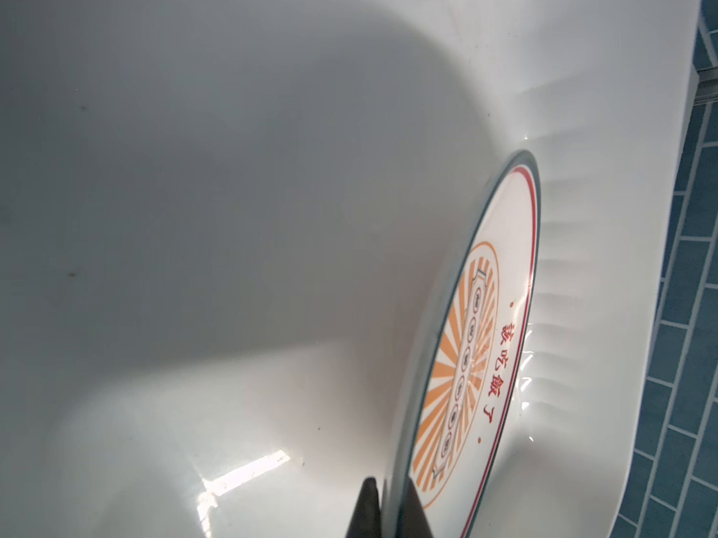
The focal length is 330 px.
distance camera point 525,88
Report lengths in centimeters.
Around 13.6 centimeters.
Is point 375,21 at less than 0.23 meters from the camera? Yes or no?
yes
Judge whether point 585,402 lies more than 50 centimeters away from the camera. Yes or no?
no
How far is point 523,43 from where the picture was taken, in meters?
It's 0.123 meters away.
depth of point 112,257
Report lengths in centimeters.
Roughly 8.0 centimeters.
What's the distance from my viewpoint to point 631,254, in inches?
About 5.9 inches from the camera.
